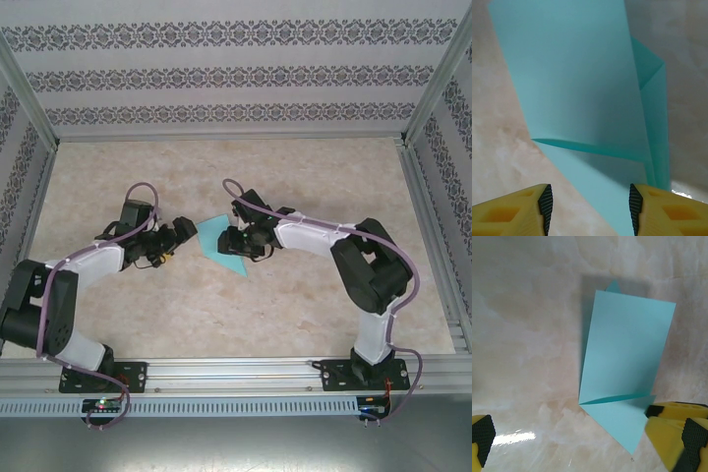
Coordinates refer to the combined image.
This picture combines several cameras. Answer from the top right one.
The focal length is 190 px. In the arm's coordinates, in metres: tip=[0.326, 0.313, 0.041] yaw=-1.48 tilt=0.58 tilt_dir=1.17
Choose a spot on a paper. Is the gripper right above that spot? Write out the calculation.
Paper: at (579, 98)
Where the gripper would land: (610, 174)
Offset right in the image ≈ -0.019 m
Offset up in the image ≈ 0.043 m
Image right, in the arm's axes = (cos(yaw), sin(yaw)) = (cos(-1.48), sin(-1.48)) = (0.091, -0.996)
Image up, in the arm's axes = (-sin(yaw), cos(yaw)) = (0.996, 0.091)
Move = offset right * image right + offset up * image up = -0.019 * (0.091, -0.996) + 0.043 * (0.996, 0.091) = (0.041, 0.023) m
Goal = tip + move = (0.326, 0.313) + (0.041, 0.023) = (0.367, 0.336) m
Length of the move = sqrt(0.041^2 + 0.023^2) = 0.047 m
Lined up (within 0.02 m)? 0.047 >= 0.02, so no
